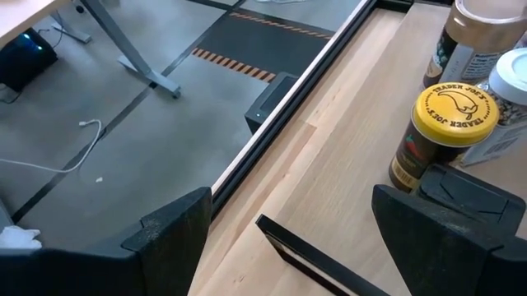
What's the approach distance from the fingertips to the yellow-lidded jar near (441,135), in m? 0.068 m.
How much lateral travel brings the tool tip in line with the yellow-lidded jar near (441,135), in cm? 10.4 cm to the right.
